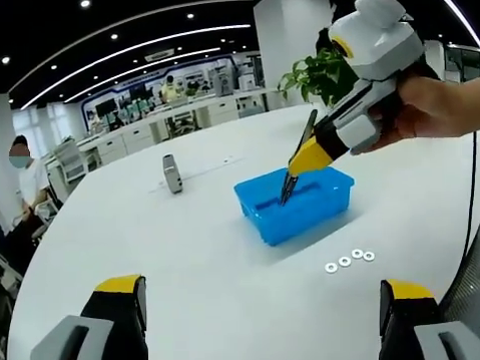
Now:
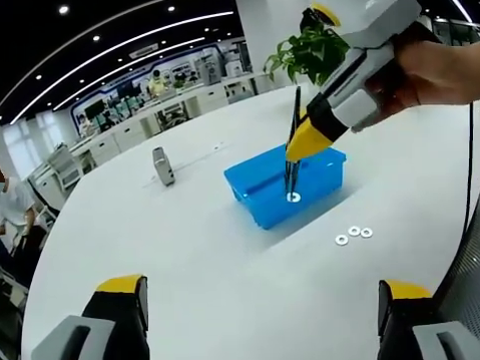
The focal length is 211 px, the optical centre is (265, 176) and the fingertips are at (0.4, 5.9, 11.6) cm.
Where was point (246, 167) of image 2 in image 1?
[255, 184]
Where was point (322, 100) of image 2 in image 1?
[328, 122]
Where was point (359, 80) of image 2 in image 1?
[362, 107]
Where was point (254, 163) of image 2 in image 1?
[264, 181]
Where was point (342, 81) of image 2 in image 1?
[348, 107]
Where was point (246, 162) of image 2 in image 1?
[256, 179]
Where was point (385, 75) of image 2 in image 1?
[386, 105]
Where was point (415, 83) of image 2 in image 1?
[413, 115]
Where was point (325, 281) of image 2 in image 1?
[327, 299]
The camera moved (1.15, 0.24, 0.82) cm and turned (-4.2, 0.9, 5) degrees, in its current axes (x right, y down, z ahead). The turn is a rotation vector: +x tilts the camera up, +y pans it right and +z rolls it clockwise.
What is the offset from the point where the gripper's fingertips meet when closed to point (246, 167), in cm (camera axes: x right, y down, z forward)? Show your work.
Same point in image 1: (255, 184)
Lens distortion: small
Corrected for the turn = (255, 184) rotated by (4.2, -0.9, -5) degrees = (252, 170)
Parallax in x = 252 − 246 = 6 px, too small to triangulate
Estimated depth ≈ 36.1 cm
Right of the camera = (x − centre x) × depth ÷ focal length = (246 − 265) × 36.1 ÷ 211 = -3.3 cm
Down from the camera = (y − centre y) × depth ÷ focal length = (167 − 176) × 36.1 ÷ 211 = -1.5 cm
Offset = (right, down, depth) − fingertips = (-3.3, -1.5, 36.1) − (0.4, 5.9, 11.6) = (-3.7, -7.4, 24.5) cm
Would closing now pinch that exact spot? no
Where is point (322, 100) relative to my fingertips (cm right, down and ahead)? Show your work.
Same point in image 1: (328, 122)
Lens distortion: small
Corrected for the turn = (328, 122) rotated by (4.2, -0.9, -5) degrees = (320, 100)
Parallax in x = 320 − 322 = -2 px, too small to triangulate
Estimated depth ≈ 18.2 cm
Right of the camera ≈ 5.3 cm
Down from the camera ≈ -7.1 cm
Offset = (right, down, depth) − fingertips = (5.3, -7.1, 18.2) − (0.4, 5.9, 11.6) = (4.9, -13.0, 6.6) cm
Would closing now pinch that exact spot? no
